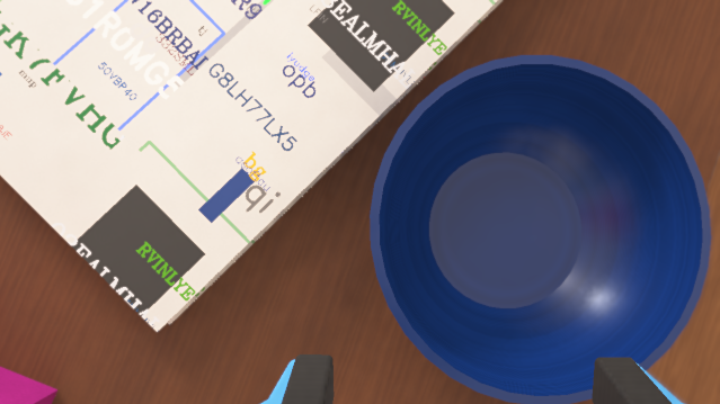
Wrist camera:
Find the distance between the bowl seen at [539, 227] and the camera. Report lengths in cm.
23.5 centimeters
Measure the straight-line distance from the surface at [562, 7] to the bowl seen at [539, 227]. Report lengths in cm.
9.1 centimeters
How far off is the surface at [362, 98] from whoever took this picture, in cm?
21.7 centimeters
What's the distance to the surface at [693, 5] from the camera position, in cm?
25.1 centimeters
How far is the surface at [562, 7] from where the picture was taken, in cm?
24.6 centimeters
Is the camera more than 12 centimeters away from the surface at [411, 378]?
Yes
